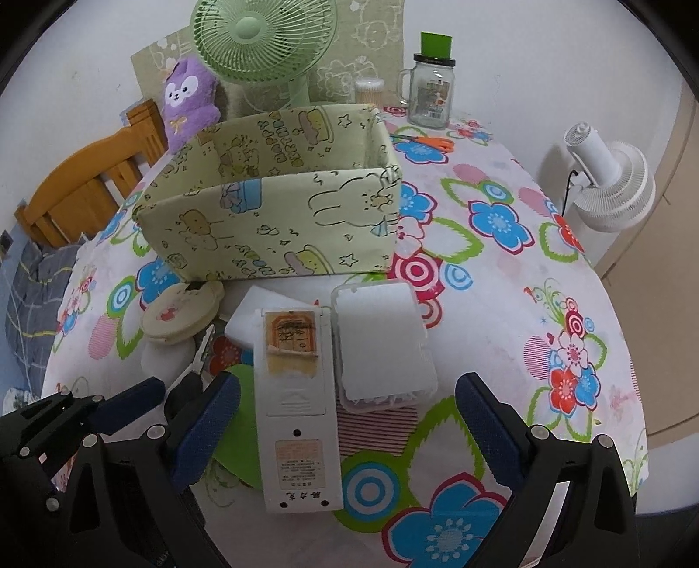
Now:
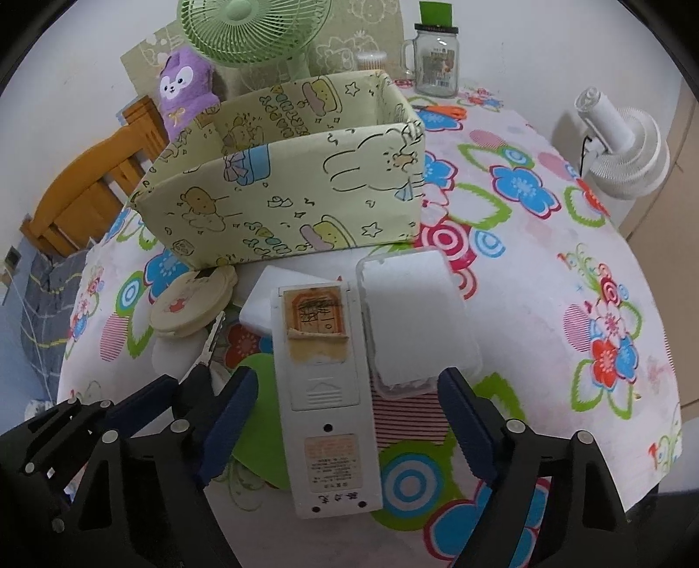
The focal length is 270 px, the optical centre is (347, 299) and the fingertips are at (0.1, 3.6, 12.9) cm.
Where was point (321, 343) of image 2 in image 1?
[295, 359]
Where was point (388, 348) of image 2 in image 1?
[355, 368]
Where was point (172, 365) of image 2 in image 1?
[161, 369]
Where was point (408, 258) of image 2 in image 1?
[378, 289]
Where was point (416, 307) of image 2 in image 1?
[381, 334]
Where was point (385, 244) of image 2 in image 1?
[361, 272]
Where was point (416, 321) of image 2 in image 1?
[380, 346]
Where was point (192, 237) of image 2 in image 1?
[186, 252]
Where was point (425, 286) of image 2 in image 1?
[390, 315]
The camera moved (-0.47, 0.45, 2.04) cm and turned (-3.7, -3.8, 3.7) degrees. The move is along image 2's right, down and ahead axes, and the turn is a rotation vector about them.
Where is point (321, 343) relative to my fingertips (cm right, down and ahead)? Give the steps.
In image 1: (295, 359)
Lens distortion: small
Without the rotation = (295, 359) rotated by (3.7, 3.8, -3.7) degrees = (317, 343)
Disparity in x = 317 - 321 = -4 px, too small to triangulate
Depth by eye: about 12.4 cm
Right of the camera = (x - centre x) * depth / focal length = (321 - 347) * 12.4 / 270 = -1.2 cm
Down from the camera = (y - centre y) * depth / focal length = (343 - 299) * 12.4 / 270 = 2.0 cm
From the fingertips = (right, down, depth) - fingertips = (-1.2, 2.0, 12.4) - (0.1, 3.6, 12.9) = (-1.3, -1.6, -0.5) cm
Would closing now pinch that exact spot? maybe
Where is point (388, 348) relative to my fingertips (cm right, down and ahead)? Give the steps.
In image 1: (355, 368)
Lens distortion: too large to triangulate
Depth by eye: about 13.7 cm
Right of the camera = (x - centre x) * depth / focal length = (388 - 347) * 13.7 / 270 = 2.1 cm
Down from the camera = (y - centre y) * depth / focal length = (348 - 299) * 13.7 / 270 = 2.5 cm
From the fingertips = (right, down, depth) - fingertips = (2.1, 2.5, 13.7) - (0.1, 3.6, 12.9) = (2.0, -1.1, 0.8) cm
Would closing now pinch that exact spot? maybe
